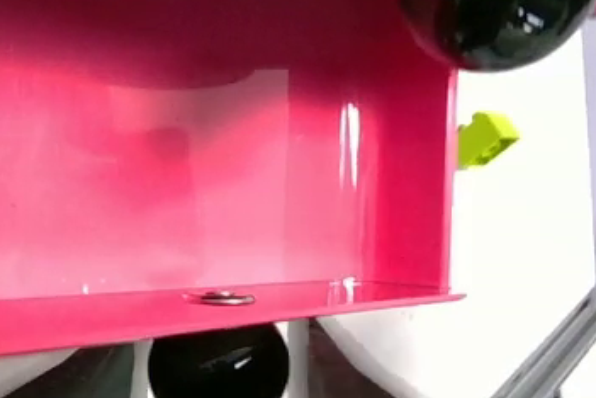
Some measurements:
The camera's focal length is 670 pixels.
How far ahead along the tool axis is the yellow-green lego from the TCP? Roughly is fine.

23 centimetres

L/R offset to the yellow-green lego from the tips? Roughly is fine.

right by 15 centimetres

